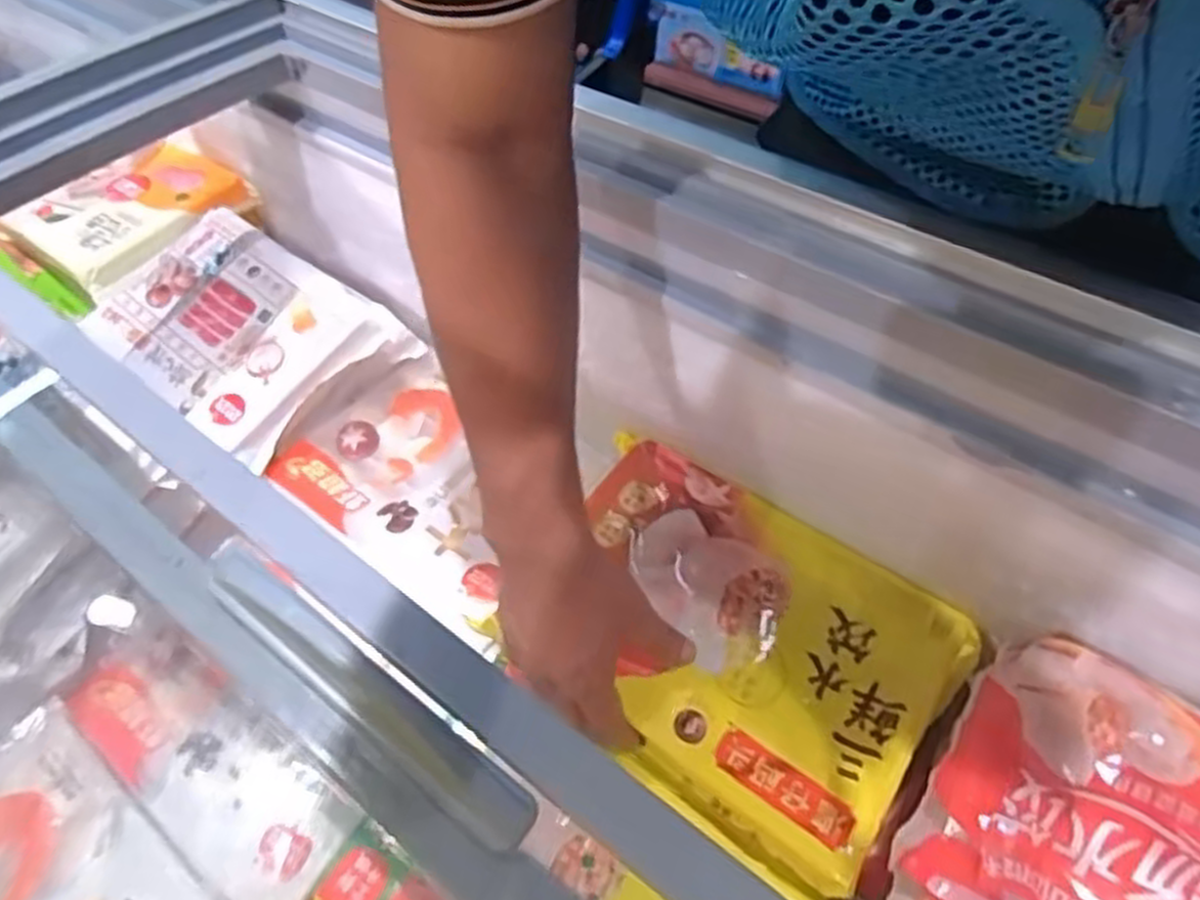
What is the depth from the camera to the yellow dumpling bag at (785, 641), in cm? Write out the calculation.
Edges: (588, 496), (954, 699)
Physical size across the view ~ 29.4 cm
Size in the image = sqrt((954 - 588)**2 + (699 - 496)**2) = 419 px
Focal length ~ 820 px
Depth = focal length * physical size / size in the image = 820 * 29.4 / 419 = 57.5 cm
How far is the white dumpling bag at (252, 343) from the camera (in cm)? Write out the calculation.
Edges: (80, 324), (422, 347)
Physical size across the view ~ 31.4 cm
Size in the image = sqrt((422 - 80)**2 + (347 - 324)**2) = 343 px
Depth = focal length * physical size / size in the image = 820 * 31.4 / 343 = 75.1 cm
